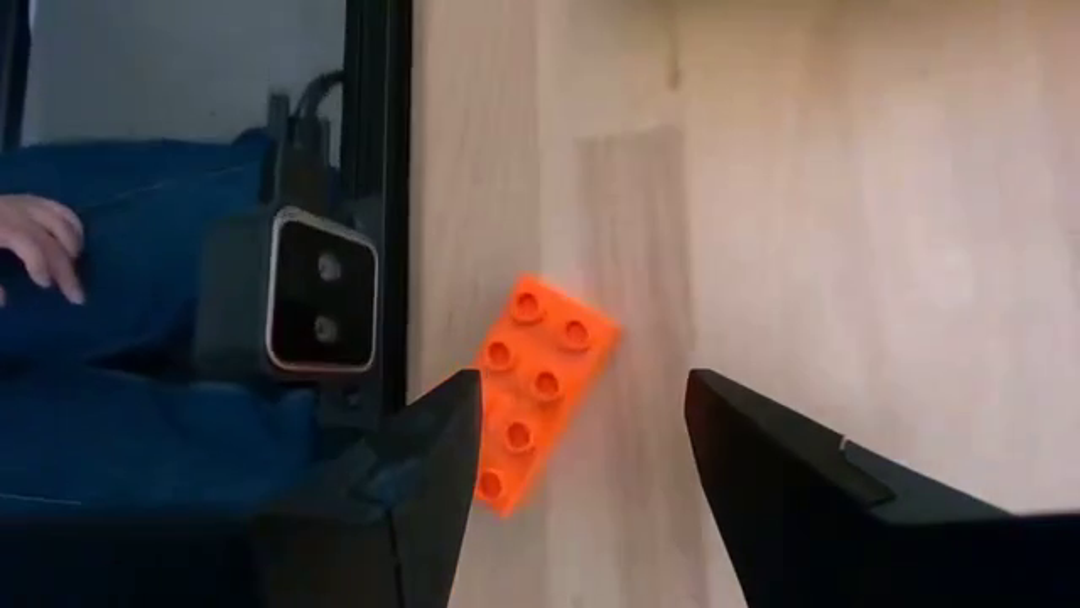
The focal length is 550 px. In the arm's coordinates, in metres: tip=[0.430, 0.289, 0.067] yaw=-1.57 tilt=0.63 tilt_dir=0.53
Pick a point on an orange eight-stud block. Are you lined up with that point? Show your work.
Orange eight-stud block: at (540, 389)
Where the gripper would land if lowered vertically: (647, 397)
Error right in the image: about -0.027 m
Error up in the image: about 0.002 m
Image right, in the arm's axes = (cos(yaw), sin(yaw)) = (cos(-1.57), sin(-1.57)) = (0.001, -1.000)
Image up, in the arm's axes = (-sin(yaw), cos(yaw)) = (1.000, 0.001)
Move = error right * image right + error up * image up = -0.027 * (0.001, -1.000) + 0.002 * (1.000, 0.001) = (0.002, 0.027) m
New position = tip + move = (0.430, 0.289) + (0.002, 0.027) = (0.432, 0.316) m
Length of the move = sqrt(0.002^2 + 0.027^2) = 0.027 m
Lined up (within 0.02 m)? 0.027 >= 0.02, so no
